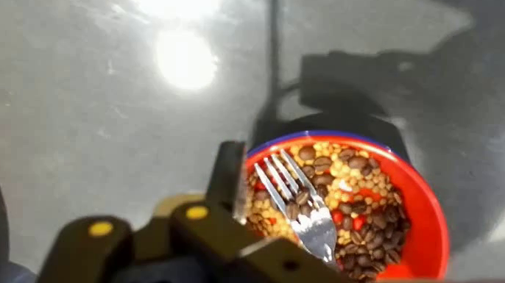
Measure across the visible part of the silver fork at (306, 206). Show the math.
Physical size ~ 2.6 cm
Edges: (288, 219), (321, 197)
Size in pixels = sqrt((321 - 288)**2 + (219 - 197)**2) = 40 px
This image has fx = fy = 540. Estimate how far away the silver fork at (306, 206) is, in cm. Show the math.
Distance from the camera = focal length * physical size / size in pixels = 540 * 2.6 / 40 = 35.1 cm
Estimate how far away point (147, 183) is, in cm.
34.6
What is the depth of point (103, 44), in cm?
32.2
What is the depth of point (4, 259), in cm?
36.1
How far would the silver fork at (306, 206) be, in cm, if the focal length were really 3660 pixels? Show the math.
Distance from the camera = focal length * physical size / size in pixels = 3660 * 2.6 / 40 = 237.9 cm
